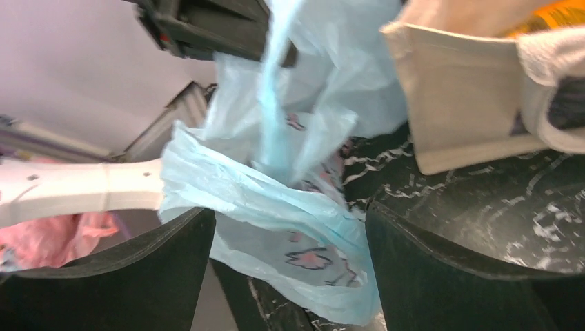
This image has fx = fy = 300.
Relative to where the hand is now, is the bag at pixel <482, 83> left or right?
right

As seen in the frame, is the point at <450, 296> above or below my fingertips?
below

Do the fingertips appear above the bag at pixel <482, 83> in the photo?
no

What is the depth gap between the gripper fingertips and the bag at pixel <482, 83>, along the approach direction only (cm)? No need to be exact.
12

